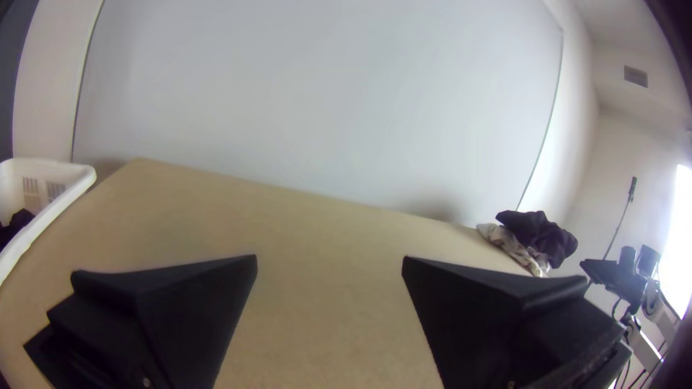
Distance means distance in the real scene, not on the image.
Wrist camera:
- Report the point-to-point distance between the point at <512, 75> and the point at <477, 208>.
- 591 mm.
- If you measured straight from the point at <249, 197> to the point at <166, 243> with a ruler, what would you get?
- 200 mm.
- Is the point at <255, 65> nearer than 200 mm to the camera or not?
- No.
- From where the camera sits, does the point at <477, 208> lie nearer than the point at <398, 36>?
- No.
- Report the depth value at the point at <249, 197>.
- 434 mm.
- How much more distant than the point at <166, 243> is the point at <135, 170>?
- 115 mm.
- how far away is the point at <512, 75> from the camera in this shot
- 697 mm.
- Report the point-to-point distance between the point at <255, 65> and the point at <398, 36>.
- 403 mm.
